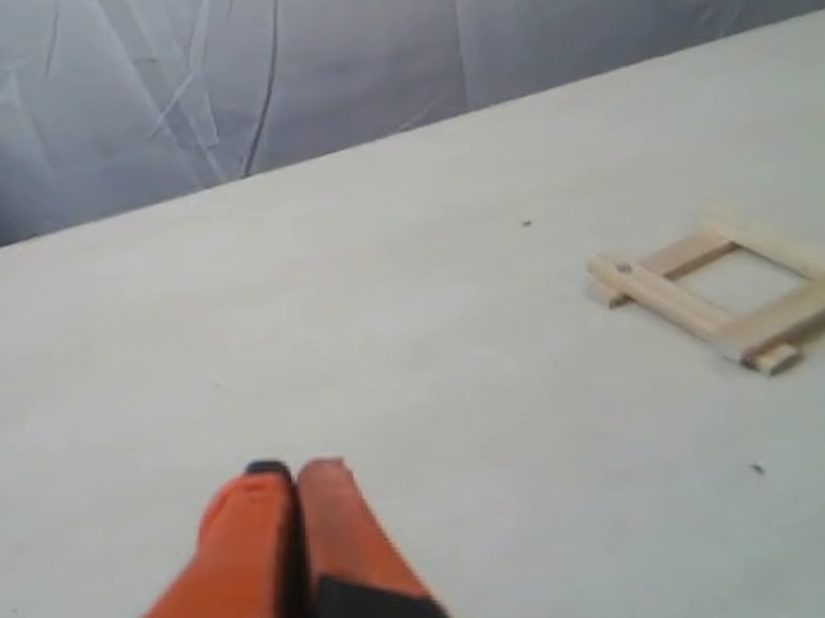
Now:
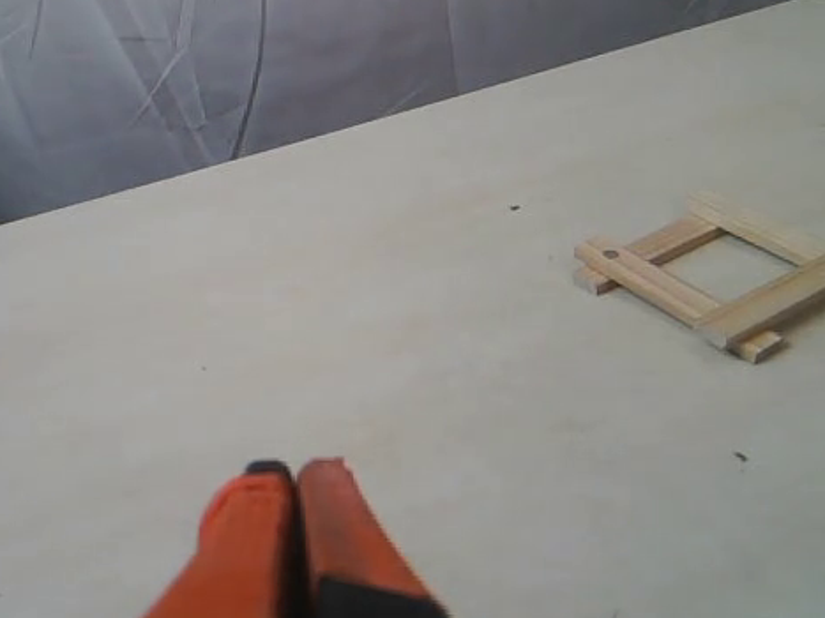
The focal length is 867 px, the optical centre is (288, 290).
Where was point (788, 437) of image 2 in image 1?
[805, 449]
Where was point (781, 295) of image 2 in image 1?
[795, 308]
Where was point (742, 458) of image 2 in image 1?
[759, 471]
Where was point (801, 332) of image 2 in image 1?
[816, 345]
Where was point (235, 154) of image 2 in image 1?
[248, 172]
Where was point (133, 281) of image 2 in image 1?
[146, 298]
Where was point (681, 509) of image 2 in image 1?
[696, 522]
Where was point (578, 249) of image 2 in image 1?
[590, 264]
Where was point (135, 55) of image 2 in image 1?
[148, 76]
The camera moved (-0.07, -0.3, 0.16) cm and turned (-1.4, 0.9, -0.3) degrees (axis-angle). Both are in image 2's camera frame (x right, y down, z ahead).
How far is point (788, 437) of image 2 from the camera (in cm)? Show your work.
In image 1: (805, 449)
Lens distortion: small
Without the rotation = (805, 449) rotated by (1.4, -0.9, 0.3) degrees = (784, 428)
Disparity in y = 428 − 437 = -9 px, too small to triangulate
Estimated depth ≈ 35.7 cm
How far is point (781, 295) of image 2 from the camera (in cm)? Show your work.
In image 1: (795, 308)
Lens distortion: small
Without the rotation = (795, 308) rotated by (1.4, -0.9, 0.3) degrees = (777, 289)
Disparity in y = 289 − 295 = -6 px, too small to triangulate
Estimated depth ≈ 41.0 cm
